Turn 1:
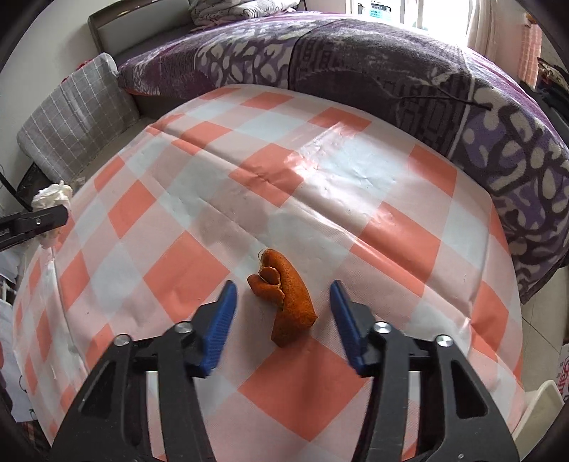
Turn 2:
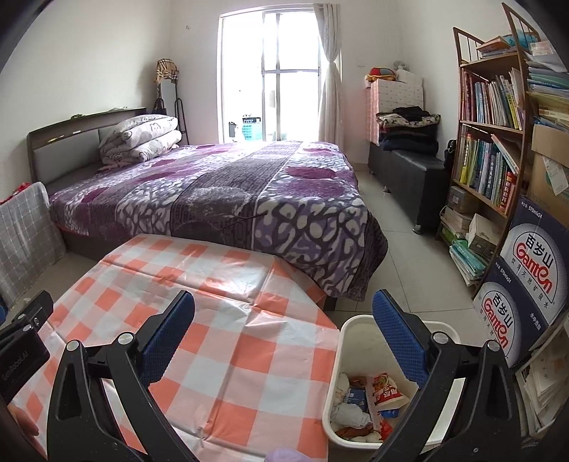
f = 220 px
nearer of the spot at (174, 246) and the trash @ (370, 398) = The trash @ (370, 398)
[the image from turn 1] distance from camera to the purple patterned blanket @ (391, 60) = 7 inches
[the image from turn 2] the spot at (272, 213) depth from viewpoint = 21 inches
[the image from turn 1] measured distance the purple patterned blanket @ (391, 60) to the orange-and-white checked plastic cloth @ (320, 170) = 8 inches
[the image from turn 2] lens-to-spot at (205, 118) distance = 93 inches
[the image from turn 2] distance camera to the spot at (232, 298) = 15 inches
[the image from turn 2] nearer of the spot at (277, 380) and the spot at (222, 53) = The spot at (277, 380)
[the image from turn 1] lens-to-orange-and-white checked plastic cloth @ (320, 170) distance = 7 inches
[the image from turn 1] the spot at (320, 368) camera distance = 4 inches
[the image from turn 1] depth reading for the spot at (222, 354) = 5 inches
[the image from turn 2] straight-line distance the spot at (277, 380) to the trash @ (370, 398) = 11 inches
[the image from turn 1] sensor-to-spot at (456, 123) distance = 7 inches
